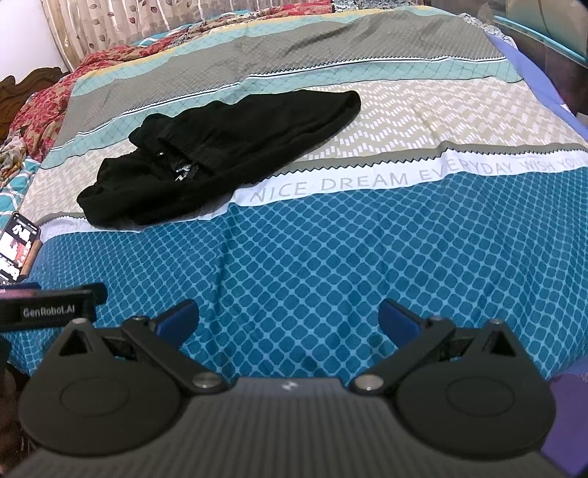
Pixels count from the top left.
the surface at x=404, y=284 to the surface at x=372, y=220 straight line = 6.8 centimetres.
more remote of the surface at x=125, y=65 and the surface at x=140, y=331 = The surface at x=125, y=65.
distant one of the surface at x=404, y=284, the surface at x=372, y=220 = The surface at x=372, y=220.
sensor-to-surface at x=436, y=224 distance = 21.7 centimetres.
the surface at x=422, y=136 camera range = 31.1 centimetres.
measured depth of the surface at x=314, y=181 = 29.2 centimetres.
